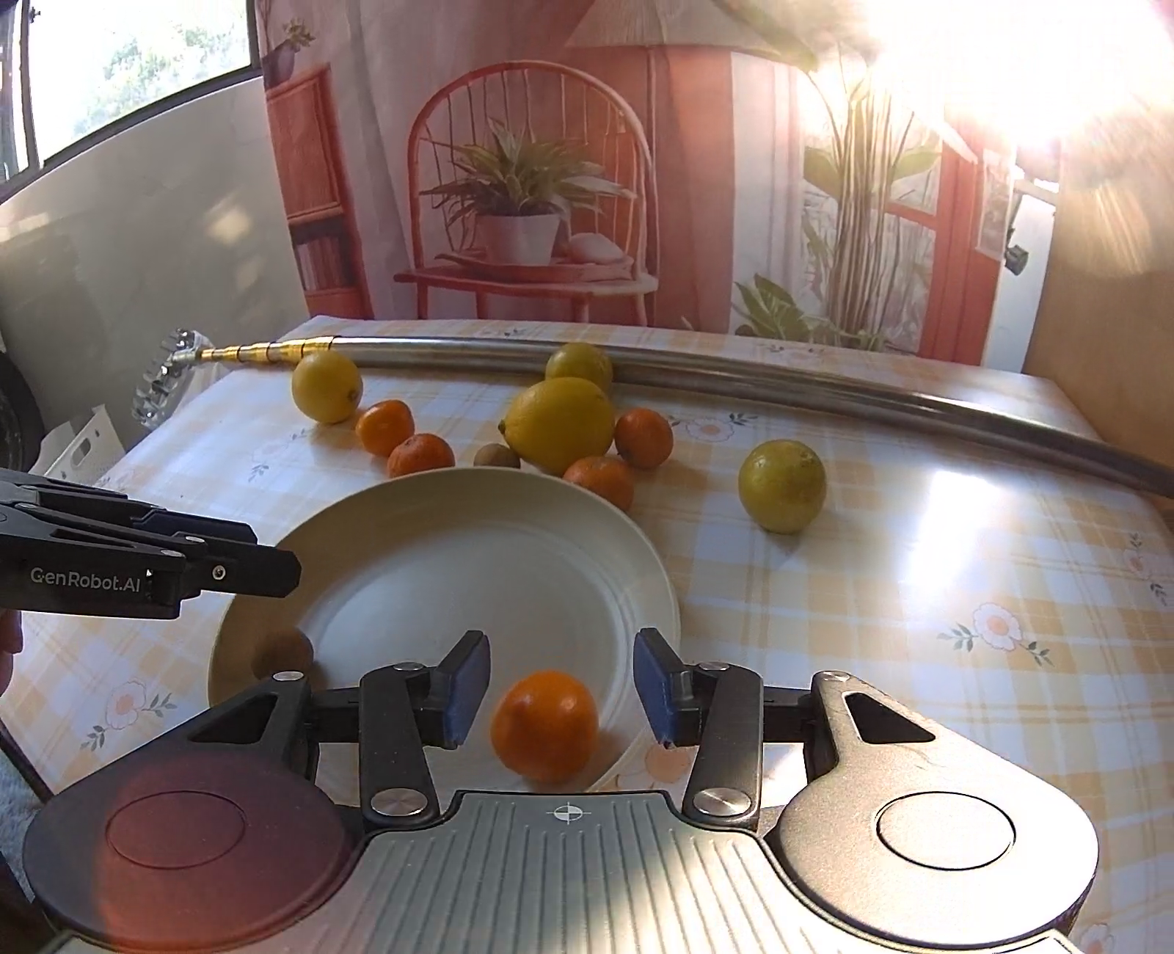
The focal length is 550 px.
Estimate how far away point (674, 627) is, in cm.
19.8
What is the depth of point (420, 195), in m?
0.784
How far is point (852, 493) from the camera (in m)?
0.292
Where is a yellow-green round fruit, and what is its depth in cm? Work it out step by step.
Pixel: (780, 478)
Edges: (782, 439), (782, 533)
Size in pixels = 533 − 439 = 94 px
Real size ≈ 4.7 cm
Depth = focal length × real size / size in pixels = 550 × 4.7 / 94 = 27.5 cm
